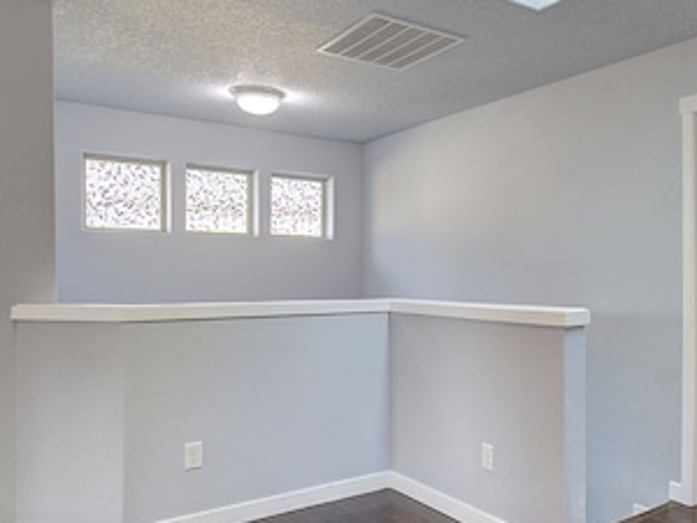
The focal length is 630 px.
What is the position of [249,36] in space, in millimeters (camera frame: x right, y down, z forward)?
(-459, -1179, 3617)

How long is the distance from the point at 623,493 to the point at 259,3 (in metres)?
3.25

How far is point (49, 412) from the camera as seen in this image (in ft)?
10.8

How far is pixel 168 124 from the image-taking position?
559 centimetres

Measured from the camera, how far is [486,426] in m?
2.94

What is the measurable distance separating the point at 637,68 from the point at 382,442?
2.62 m

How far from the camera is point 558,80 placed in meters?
3.93

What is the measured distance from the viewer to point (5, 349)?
10.9 feet

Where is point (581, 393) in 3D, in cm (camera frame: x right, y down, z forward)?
(100, 57, 253)

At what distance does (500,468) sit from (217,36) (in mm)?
2668

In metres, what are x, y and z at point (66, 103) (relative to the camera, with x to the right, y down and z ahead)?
(-1.92, -1.13, 5.29)

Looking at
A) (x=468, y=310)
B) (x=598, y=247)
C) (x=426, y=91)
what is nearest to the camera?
(x=468, y=310)

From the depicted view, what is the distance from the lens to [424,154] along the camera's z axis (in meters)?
5.41

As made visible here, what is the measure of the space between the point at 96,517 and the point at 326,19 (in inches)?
101

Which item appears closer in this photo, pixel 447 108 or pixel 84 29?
pixel 84 29

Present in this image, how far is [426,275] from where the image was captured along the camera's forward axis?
539 centimetres

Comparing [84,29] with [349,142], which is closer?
[84,29]

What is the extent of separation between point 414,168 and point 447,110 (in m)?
0.75

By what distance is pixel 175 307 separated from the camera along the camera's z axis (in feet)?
10.8

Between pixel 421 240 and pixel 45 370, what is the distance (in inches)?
118

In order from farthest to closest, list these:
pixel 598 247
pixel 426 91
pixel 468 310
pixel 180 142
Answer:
pixel 180 142 → pixel 426 91 → pixel 598 247 → pixel 468 310

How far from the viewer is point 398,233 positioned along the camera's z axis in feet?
19.0
